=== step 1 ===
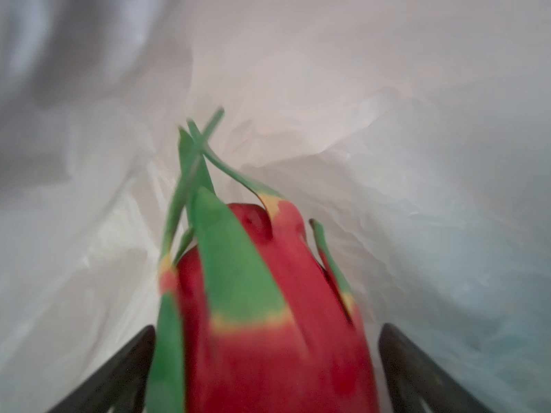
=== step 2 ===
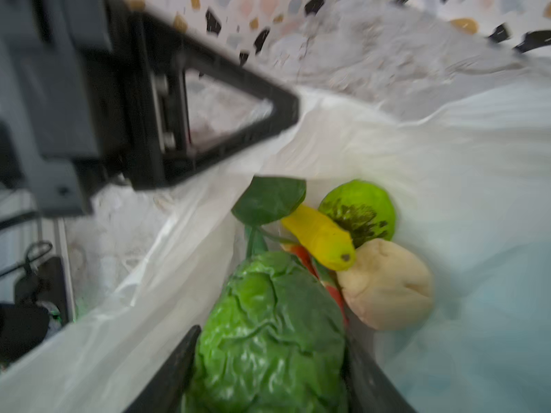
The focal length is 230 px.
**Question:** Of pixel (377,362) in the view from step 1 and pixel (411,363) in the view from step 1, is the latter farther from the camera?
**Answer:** nope

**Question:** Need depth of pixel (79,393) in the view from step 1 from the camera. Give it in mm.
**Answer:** The camera sees pixel (79,393) in the view from step 1 at a depth of 61 mm.

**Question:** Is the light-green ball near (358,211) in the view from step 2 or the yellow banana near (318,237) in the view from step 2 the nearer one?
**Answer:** Of the two, the light-green ball near (358,211) in the view from step 2 and the yellow banana near (318,237) in the view from step 2, the one nearest the camera is the yellow banana.

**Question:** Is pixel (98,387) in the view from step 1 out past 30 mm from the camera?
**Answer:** yep

